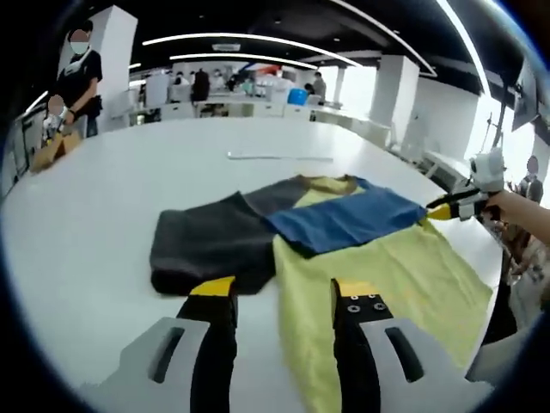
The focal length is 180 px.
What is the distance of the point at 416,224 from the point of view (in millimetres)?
267

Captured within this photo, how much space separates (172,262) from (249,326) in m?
0.095

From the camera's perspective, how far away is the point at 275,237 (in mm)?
211

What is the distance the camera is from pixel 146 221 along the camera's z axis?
20.4cm

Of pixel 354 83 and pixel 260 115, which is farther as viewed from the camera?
pixel 354 83

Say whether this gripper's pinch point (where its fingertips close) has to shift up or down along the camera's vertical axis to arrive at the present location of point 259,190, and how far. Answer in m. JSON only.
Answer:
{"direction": "up", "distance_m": 0.071}

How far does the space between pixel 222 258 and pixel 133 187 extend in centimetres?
25.6

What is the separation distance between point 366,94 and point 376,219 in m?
5.539

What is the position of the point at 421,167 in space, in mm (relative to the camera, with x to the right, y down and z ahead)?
(1894, -485, 1937)

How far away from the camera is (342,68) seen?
4.630m

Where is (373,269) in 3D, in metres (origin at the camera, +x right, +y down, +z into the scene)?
(0.111, 0.082, 0.194)

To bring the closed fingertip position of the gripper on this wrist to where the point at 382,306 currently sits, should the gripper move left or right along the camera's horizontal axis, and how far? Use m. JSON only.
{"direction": "right", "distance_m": 0.051}

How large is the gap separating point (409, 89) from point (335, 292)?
493.8 centimetres

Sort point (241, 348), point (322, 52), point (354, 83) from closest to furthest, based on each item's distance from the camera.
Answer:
point (241, 348), point (322, 52), point (354, 83)

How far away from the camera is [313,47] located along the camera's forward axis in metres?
3.850

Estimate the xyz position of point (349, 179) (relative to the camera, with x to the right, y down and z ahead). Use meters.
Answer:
(0.148, -0.052, 0.387)

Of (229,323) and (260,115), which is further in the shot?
(260,115)

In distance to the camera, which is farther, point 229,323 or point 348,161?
point 348,161

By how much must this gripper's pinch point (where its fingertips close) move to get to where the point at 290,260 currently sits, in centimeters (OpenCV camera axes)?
(1.0, 1.0, 6.3)

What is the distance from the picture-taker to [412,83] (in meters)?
2.831

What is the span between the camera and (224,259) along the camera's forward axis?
6.92 inches

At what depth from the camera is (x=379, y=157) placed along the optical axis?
2.113 feet

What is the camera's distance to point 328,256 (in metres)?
0.201

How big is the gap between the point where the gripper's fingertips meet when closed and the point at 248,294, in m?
0.057

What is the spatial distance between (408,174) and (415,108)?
4.747 m

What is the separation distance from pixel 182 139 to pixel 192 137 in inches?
1.59

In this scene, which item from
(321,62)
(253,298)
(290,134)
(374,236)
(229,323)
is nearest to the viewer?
(229,323)
